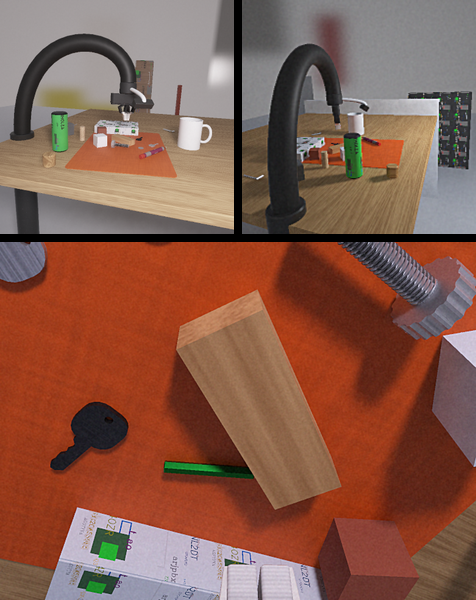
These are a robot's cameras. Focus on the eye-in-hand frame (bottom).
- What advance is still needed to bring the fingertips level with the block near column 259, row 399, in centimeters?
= 7.0
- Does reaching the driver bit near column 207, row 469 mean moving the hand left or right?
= left
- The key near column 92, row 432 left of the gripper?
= yes
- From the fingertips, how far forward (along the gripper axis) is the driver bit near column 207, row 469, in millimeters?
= 83
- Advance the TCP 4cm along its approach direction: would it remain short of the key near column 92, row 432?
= yes
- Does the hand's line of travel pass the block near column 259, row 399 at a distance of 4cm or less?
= yes
